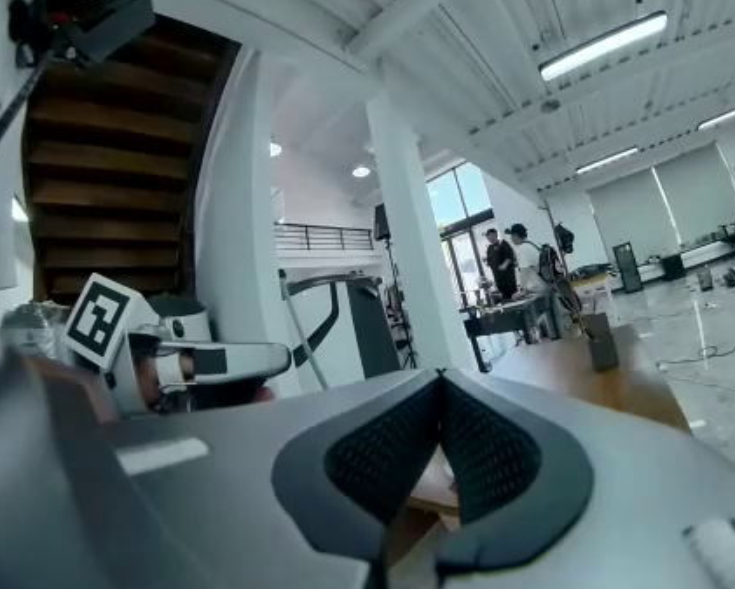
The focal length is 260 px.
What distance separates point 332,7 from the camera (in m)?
1.116

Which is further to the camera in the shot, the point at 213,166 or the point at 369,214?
the point at 369,214

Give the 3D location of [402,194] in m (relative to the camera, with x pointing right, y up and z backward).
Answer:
(0.199, 0.611, -1.545)

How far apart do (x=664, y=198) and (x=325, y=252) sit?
8.494 meters

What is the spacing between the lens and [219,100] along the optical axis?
184.2 centimetres

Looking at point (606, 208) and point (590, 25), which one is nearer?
point (590, 25)

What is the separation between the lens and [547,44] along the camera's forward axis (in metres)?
1.205

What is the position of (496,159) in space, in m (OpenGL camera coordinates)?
(1.786, 1.905, -3.106)

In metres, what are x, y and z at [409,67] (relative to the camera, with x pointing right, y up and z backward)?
(0.236, 1.824, -1.646)

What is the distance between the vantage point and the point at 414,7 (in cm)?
94.9

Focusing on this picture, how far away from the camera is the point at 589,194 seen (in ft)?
12.086

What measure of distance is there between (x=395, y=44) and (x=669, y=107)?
165.57 inches

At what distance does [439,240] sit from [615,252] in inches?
184.59

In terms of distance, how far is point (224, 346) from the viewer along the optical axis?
0.678ft

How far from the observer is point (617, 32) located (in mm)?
698

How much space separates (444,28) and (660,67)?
2.228 metres

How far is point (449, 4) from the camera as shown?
3.412 feet

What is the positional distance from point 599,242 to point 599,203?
0.781 meters

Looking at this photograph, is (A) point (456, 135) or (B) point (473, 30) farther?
(A) point (456, 135)

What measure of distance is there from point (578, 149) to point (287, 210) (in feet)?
23.700

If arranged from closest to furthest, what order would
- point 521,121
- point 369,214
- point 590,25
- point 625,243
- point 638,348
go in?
1. point 638,348
2. point 590,25
3. point 521,121
4. point 625,243
5. point 369,214

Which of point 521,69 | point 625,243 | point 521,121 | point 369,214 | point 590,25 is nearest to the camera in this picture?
point 590,25

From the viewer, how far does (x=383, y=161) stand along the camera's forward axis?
1646 mm
